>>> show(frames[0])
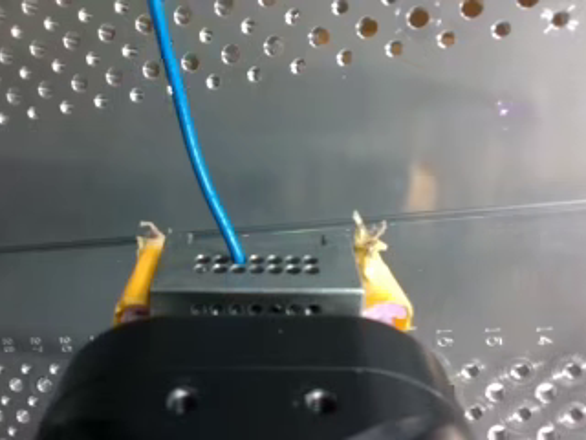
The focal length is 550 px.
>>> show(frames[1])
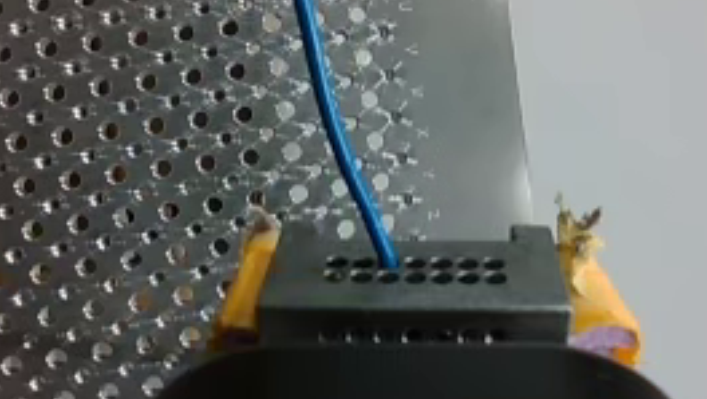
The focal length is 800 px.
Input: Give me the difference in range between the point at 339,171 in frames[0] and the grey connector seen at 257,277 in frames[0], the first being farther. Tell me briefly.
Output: Roughly 16 centimetres.
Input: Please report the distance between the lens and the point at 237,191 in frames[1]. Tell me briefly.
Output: 40 centimetres, roughly.
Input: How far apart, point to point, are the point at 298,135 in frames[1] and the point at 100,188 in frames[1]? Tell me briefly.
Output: Around 10 centimetres, point to point.
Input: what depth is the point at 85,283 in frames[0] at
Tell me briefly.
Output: Close to 29 centimetres.
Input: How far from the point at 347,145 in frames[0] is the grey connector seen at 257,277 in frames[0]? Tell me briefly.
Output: About 16 centimetres.
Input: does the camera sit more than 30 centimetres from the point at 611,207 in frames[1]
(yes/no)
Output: Yes.
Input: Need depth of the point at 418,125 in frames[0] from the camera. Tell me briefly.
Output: Approximately 25 centimetres.
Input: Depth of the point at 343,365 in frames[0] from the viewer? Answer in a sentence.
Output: The camera is 8 centimetres from the point at 343,365 in frames[0].
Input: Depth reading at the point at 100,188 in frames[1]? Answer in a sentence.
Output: I'd estimate 40 centimetres.
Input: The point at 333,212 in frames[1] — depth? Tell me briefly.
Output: Approximately 40 centimetres.
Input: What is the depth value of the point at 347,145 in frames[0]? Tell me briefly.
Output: Somewhere near 26 centimetres.
